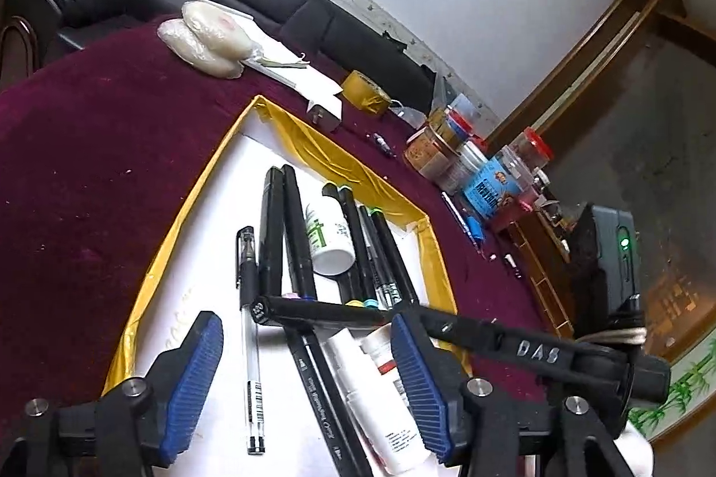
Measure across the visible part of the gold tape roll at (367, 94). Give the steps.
True size ~ 10.5 cm
Edge pixels: (344, 79), (386, 111)
Size in the image = sqrt((386 - 344)**2 + (111 - 79)**2) = 53 px
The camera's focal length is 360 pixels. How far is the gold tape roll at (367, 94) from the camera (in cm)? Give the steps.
Distance = focal length * true size / size in the image = 360 * 10.5 / 53 = 71.3 cm
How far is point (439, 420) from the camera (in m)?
0.070
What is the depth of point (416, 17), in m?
1.517
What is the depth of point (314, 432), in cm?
16.7
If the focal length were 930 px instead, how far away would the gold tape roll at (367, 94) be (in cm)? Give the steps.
Distance = focal length * true size / size in the image = 930 * 10.5 / 53 = 184.2 cm
